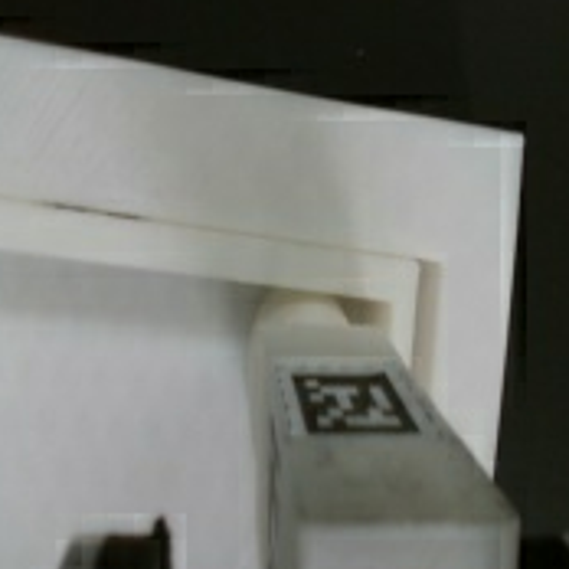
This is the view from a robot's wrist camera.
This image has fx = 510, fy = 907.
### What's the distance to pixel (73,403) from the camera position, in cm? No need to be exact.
approximately 15 cm

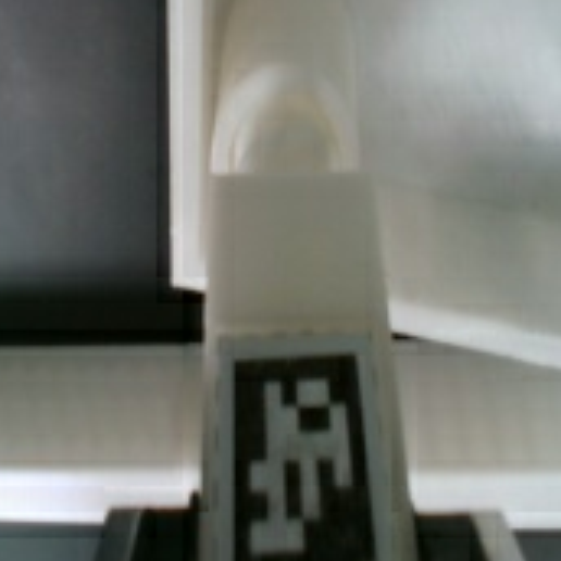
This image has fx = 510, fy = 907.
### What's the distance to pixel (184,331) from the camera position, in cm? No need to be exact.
approximately 18 cm

